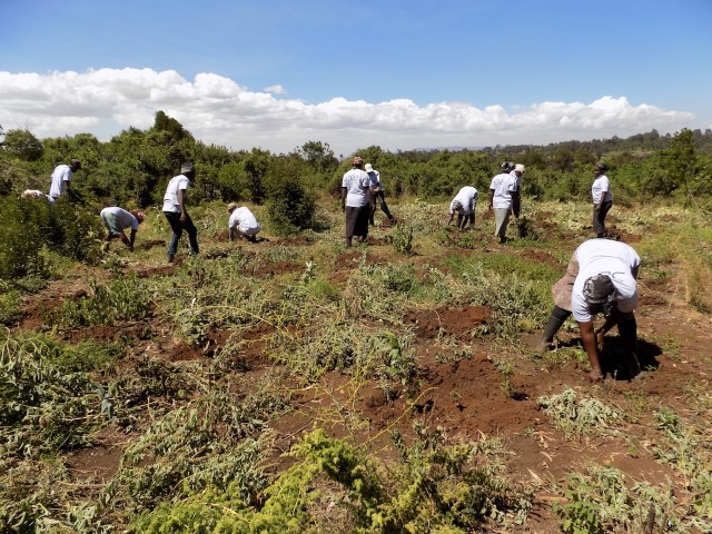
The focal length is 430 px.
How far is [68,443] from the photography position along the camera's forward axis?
2.91 meters

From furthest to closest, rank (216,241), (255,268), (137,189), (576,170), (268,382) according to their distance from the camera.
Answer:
(576,170), (137,189), (216,241), (255,268), (268,382)

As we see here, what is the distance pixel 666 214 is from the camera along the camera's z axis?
12.1 metres

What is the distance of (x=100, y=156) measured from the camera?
60.6ft

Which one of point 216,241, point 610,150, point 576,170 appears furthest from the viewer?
point 610,150

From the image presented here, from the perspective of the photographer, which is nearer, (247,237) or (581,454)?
(581,454)

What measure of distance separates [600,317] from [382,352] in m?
2.77

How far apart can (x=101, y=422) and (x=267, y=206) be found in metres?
7.94

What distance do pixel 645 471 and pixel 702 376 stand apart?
1.57m

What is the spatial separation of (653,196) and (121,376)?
1912 centimetres

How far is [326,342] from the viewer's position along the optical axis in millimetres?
3947

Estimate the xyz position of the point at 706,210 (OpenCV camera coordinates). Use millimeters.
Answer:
(7409, -1186, 9102)

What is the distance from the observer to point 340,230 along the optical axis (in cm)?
1035

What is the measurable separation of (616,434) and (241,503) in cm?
256

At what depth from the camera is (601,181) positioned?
7.84m

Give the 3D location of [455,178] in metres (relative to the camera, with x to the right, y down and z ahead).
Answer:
(4.42, -3.92, 19.12)

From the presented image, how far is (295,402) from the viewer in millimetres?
3418

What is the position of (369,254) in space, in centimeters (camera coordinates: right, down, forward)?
(23, -21, 708)

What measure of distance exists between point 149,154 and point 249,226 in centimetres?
1009

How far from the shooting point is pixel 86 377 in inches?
128

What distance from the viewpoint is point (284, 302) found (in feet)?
15.1

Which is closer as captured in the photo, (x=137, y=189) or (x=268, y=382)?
(x=268, y=382)

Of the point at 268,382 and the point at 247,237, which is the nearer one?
the point at 268,382
